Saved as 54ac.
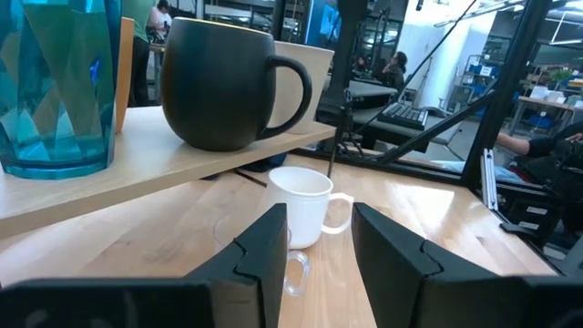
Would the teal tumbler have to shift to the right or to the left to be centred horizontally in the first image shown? right
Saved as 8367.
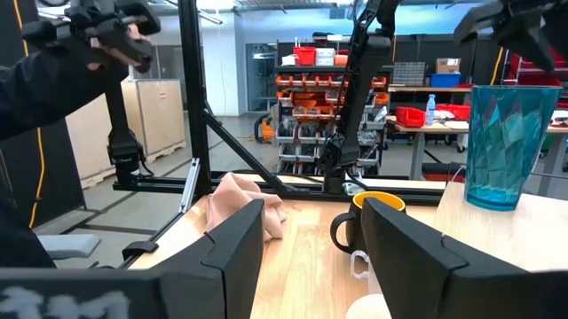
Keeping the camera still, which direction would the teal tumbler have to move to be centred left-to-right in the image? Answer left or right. left
